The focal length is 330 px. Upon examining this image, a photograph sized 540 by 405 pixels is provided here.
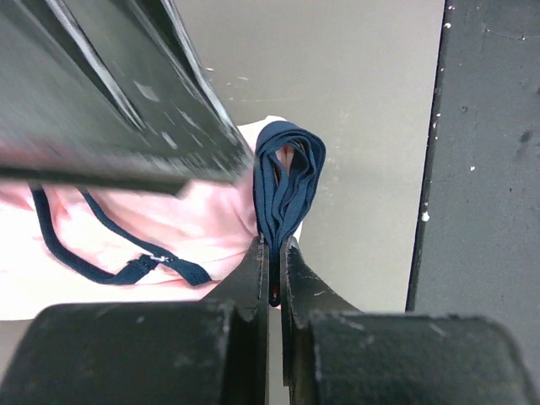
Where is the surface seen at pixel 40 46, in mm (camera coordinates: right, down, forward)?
(-45, -30, 63)

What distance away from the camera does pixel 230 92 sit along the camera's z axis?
17.1 centimetres

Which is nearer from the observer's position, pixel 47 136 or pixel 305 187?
pixel 47 136

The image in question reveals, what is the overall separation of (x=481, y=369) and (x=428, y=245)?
136 mm

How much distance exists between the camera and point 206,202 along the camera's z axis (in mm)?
149

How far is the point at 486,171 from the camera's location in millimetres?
157

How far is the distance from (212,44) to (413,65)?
4.19 inches

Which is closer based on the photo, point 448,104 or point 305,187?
point 305,187

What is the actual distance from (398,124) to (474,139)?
1.46 inches

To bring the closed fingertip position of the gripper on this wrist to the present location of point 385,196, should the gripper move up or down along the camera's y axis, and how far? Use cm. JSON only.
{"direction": "up", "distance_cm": 2.3}

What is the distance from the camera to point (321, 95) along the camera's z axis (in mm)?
169

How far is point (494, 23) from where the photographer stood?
168 mm

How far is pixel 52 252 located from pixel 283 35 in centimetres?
15.5

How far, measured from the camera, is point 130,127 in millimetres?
74

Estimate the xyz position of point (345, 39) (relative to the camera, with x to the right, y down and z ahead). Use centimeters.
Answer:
(3.8, -8.6, 17.3)

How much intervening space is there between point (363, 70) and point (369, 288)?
110mm

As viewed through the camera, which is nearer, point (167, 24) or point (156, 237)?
point (167, 24)

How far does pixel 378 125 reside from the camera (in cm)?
16.5

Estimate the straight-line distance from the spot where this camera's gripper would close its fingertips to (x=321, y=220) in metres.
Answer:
0.03

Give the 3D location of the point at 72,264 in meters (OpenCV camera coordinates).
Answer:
(-0.089, 0.027, 0.144)

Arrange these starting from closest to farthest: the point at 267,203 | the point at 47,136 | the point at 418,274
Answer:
1. the point at 47,136
2. the point at 267,203
3. the point at 418,274

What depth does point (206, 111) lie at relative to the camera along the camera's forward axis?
0.09 metres

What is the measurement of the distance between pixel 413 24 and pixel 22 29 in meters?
0.17

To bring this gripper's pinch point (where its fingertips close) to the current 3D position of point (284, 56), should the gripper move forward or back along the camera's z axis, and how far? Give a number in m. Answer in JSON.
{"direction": "forward", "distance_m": 0.023}

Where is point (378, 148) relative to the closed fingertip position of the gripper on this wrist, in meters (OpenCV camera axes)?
(0.051, -0.046, 0.014)

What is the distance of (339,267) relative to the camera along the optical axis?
0.16m

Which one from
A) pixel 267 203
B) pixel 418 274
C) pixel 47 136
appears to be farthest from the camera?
pixel 418 274
